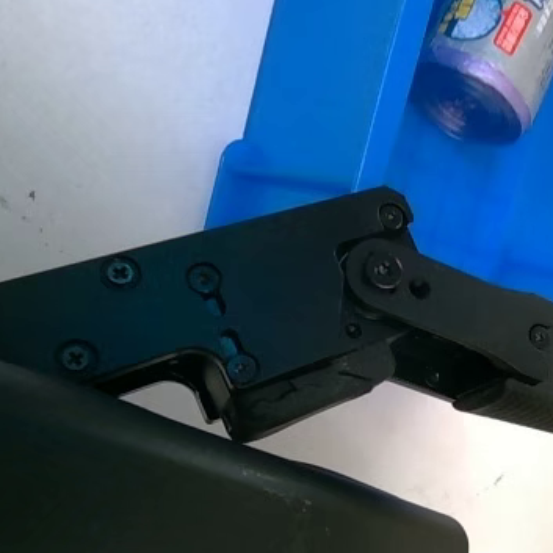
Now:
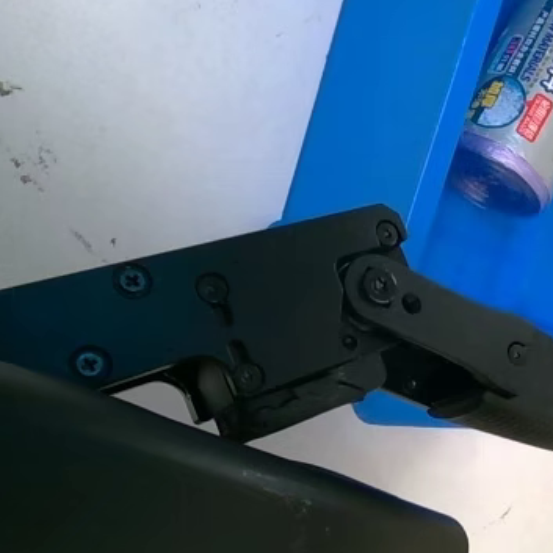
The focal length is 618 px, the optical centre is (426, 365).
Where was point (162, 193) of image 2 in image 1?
[85, 140]
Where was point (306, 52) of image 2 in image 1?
out of view
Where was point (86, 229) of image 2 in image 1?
out of view
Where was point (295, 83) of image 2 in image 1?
[229, 13]
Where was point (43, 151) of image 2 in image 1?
out of view
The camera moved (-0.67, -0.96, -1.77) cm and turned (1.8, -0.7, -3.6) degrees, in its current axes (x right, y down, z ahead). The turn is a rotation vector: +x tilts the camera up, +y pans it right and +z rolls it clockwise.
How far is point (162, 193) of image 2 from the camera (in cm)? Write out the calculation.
Same point in image 1: (85, 140)
Lens distortion: small
With the camera's turn undone = (85, 140) rotated by (-1.8, 0.7, 3.6) degrees = (112, 143)
Parallax in x = 112 − 162 = -50 px
Pixels from centre = 112 − 426 = -314 px
Depth = (focal length × move right − pixels from centre × move ahead) ÷ parallax = (618 × (-0.67) − (-314) × (-1.77)) ÷ (-50) = (-414.06 − 555.78) ÷ (-50) = -969.84 ÷ (-50) = 19.4 cm
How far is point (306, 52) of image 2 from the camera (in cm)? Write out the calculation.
Same point in image 1: out of view, so can't triangulate
Depth by eye ≈ 21.1 cm
